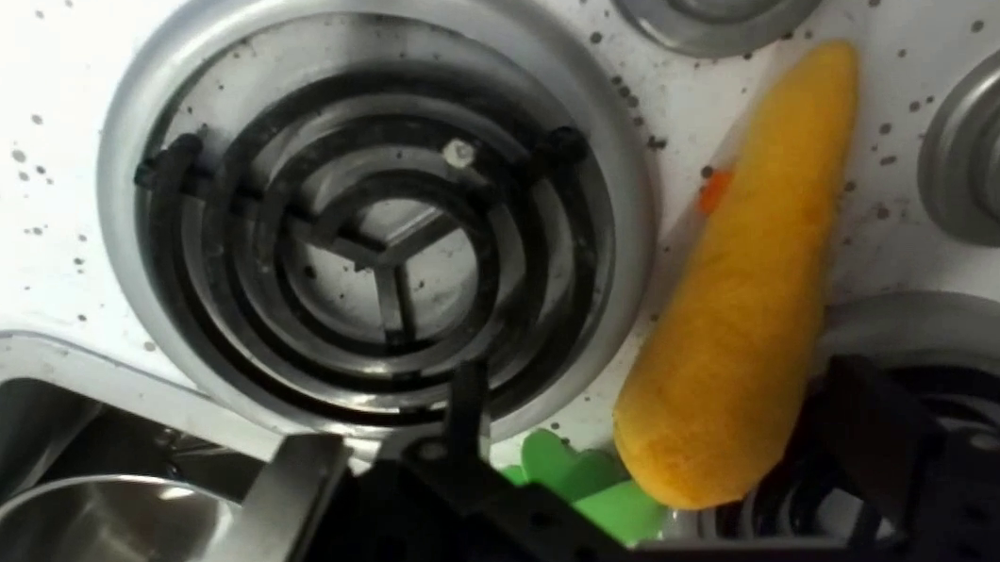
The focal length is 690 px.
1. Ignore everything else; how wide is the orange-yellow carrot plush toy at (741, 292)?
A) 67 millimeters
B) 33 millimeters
B) 33 millimeters
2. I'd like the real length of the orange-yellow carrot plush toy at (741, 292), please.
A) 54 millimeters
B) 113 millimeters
B) 113 millimeters
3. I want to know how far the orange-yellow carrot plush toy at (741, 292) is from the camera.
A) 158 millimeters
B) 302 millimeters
A) 158 millimeters
